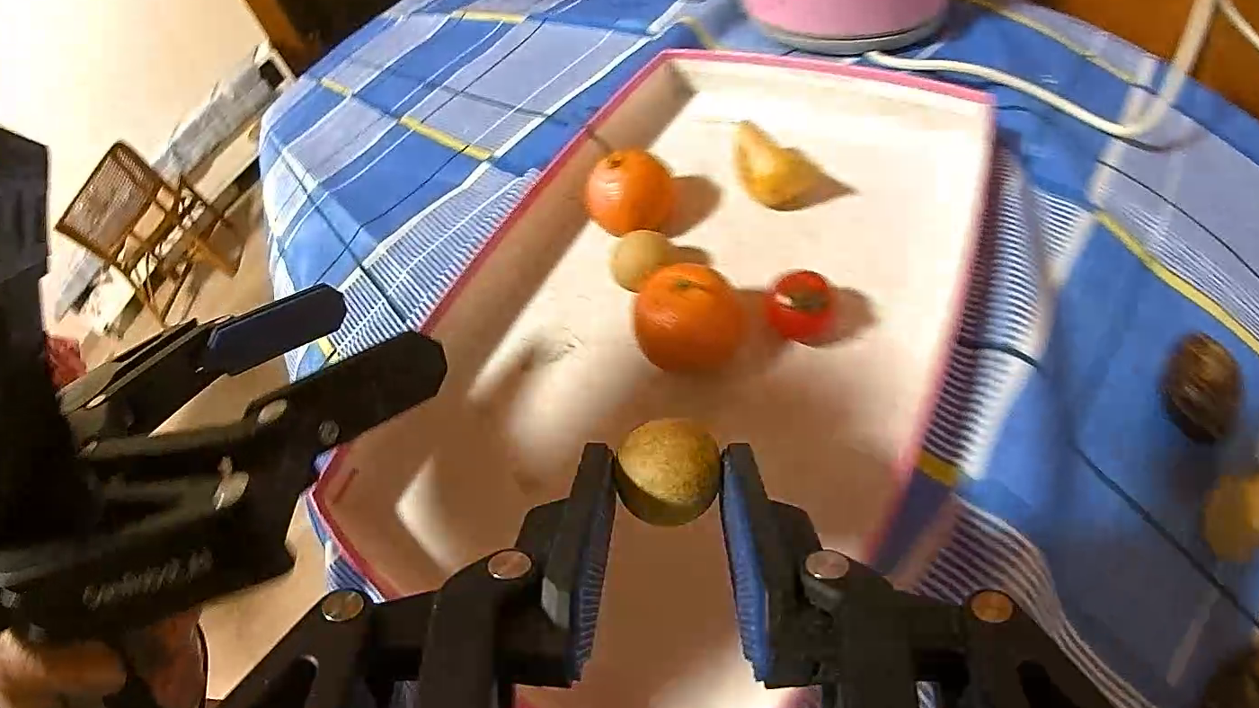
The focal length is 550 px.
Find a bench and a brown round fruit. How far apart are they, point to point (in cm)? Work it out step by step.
Bench: pixel (1128, 314), depth ≈ 16.9 cm
Brown round fruit: pixel (667, 469), depth ≈ 10.8 cm
Difference across the image ≈ 19.2 cm
Depth difference = 16.9 - 10.8 = 6.1 cm
Total distance = √(difference across the image² + depth difference²) = √(19.2² + 6.1²) = 20.1 cm
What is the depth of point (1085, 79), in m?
0.246
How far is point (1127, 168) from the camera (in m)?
0.206
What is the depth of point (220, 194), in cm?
167.1
